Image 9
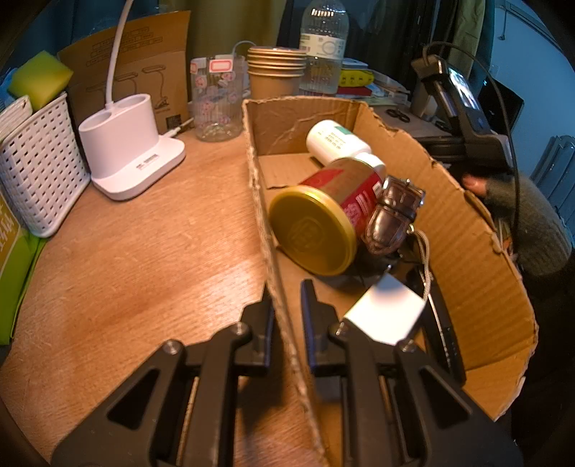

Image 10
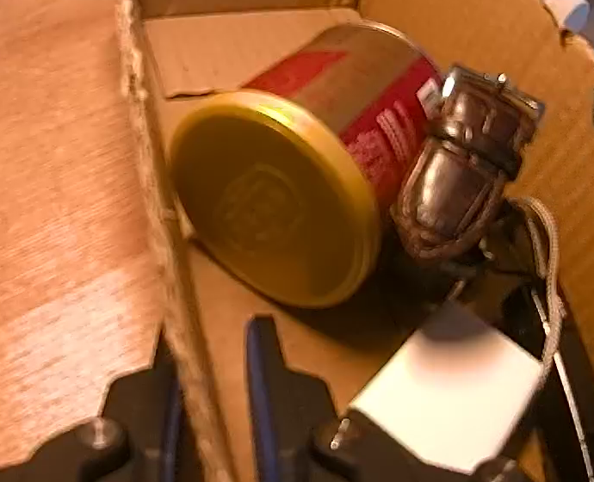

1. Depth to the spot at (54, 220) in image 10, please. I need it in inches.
Around 5.7 inches.
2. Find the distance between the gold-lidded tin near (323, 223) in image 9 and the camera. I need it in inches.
Around 4.3 inches.
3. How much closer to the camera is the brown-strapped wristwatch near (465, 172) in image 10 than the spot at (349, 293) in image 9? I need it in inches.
1.1 inches.
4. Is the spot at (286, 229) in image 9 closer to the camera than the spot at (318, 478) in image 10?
No.
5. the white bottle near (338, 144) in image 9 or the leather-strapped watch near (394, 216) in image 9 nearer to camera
The leather-strapped watch.
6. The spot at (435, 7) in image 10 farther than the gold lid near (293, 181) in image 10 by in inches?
Around 3.2 inches.
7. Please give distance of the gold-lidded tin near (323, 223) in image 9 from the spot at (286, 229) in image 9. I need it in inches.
Around 1.1 inches.
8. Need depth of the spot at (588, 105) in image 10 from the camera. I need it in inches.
Around 5.4 inches.
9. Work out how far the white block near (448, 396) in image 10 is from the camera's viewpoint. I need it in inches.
Around 4.4 inches.
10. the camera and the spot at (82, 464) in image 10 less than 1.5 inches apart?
No.
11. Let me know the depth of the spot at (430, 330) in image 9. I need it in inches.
Around 4.1 inches.
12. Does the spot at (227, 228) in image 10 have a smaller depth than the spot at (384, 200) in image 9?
No.
